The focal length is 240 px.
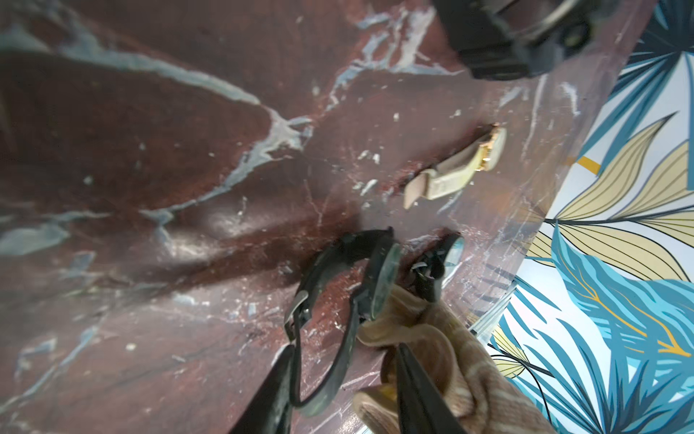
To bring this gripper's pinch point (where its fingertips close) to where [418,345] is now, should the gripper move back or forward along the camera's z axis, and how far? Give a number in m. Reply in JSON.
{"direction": "forward", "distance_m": 0.051}

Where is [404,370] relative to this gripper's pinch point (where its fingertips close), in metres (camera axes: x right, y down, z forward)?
(0.019, -0.003, -0.015)

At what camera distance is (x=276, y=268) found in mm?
116

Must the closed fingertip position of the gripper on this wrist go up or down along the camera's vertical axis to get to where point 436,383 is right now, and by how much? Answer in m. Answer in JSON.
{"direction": "down", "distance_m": 0.035}

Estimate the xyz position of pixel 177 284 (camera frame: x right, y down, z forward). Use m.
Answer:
(-0.063, 0.024, 0.091)

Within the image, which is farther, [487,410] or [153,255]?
[487,410]

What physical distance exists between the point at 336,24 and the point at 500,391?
0.565 ft

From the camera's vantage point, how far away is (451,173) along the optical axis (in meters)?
0.15

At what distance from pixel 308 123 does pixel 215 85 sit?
0.03 metres

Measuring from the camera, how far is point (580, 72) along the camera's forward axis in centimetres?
26.2

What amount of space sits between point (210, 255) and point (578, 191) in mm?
650

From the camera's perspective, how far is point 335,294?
154mm

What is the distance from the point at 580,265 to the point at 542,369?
273mm

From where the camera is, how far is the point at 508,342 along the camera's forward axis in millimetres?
650

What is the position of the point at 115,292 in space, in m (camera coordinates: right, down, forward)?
(-0.076, 0.023, 0.079)

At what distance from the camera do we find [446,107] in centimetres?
14.6

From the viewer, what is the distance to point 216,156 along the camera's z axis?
0.267 ft

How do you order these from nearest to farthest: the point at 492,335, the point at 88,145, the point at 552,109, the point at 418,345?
the point at 88,145, the point at 418,345, the point at 552,109, the point at 492,335

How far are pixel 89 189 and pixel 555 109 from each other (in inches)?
14.41

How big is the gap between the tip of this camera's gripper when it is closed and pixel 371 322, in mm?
80

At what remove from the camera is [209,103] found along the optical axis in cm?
7.4

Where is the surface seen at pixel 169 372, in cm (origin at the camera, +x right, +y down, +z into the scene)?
(-7.6, 6.3, 10.4)

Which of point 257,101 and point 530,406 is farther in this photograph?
point 530,406

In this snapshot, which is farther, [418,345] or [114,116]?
[418,345]

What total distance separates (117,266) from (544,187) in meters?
0.48

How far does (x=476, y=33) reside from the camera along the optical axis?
10.1cm

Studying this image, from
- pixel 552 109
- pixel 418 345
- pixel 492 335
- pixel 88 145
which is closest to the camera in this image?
pixel 88 145
